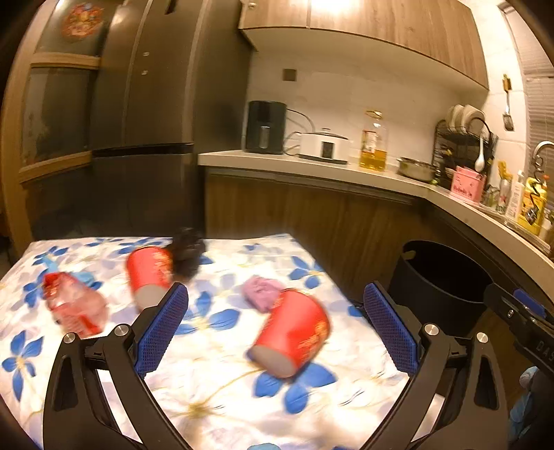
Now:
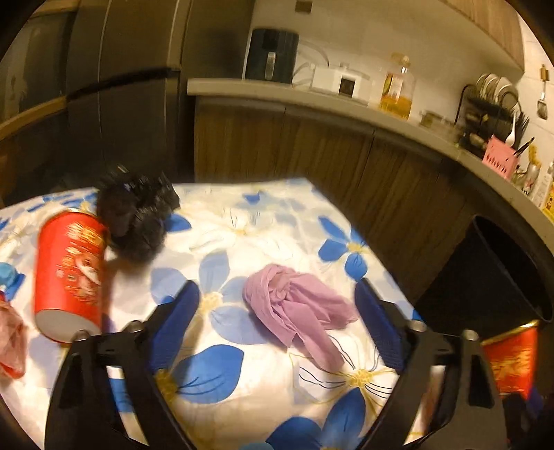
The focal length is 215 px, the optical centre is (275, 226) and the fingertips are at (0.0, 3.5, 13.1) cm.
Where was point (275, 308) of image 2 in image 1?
[255, 293]
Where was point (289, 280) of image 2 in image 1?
[264, 281]
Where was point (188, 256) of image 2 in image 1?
[213, 275]
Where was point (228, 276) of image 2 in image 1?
[234, 284]
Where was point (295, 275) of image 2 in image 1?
[267, 279]
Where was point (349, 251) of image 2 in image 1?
[309, 274]
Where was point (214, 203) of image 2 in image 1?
[225, 250]
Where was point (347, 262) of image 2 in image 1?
[307, 280]
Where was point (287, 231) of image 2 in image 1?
[270, 264]
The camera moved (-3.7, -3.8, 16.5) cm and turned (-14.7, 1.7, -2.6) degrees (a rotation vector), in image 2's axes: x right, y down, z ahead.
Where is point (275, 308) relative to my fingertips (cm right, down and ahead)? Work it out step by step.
In image 1: (255, 293)
Lens distortion: small
Without the rotation = (255, 293) rotated by (14.7, -1.7, 2.6) degrees = (248, 235)
Shift in y = 235 - 308 = -73 px
Pixels from centre = 235 - 226 = 9 px
Depth = (focal length * move down - pixels from centre * move ahead) / shift = (215 * (-3.8) - 9 * 16.5) / (-73) = (-817 - 148.5) / (-73) = -965.5 / (-73) = 13.2 cm
Right of the camera ≈ 0.0 cm
Down from the camera ≈ 5.3 cm
Offset = (right, down, depth) - fingertips = (0.0, 5.3, 13.2) - (0.0, 3.5, 13.1) = (0.0, 1.8, 0.1) cm
Would closing now pinch that exact spot? no
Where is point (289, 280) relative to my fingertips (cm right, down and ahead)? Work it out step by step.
In image 1: (264, 281)
Lens distortion: small
Without the rotation = (264, 281) rotated by (14.7, -1.7, 2.6) degrees = (257, 224)
Shift in y = 224 - 280 = -56 px
Pixels from centre = 224 - 226 = -2 px
Depth = (focal length * move down - pixels from centre * move ahead) / shift = (215 * (-3.8) - (-2) * 16.5) / (-56) = (-817 - (-33)) / (-56) = -784 / (-56) = 14.0 cm
Right of the camera = (x - centre x) * depth / focal length = (289 - 275) * 14.0 / 215 = 0.9 cm
Down from the camera = (y - centre y) * depth / focal length = (280 - 226) * 14.0 / 215 = 3.5 cm
Offset = (right, down, depth) - fingertips = (0.9, 3.5, 14.0) - (0.0, 3.5, 13.1) = (0.9, 0.0, 0.9) cm
Would closing now pinch that exact spot? maybe
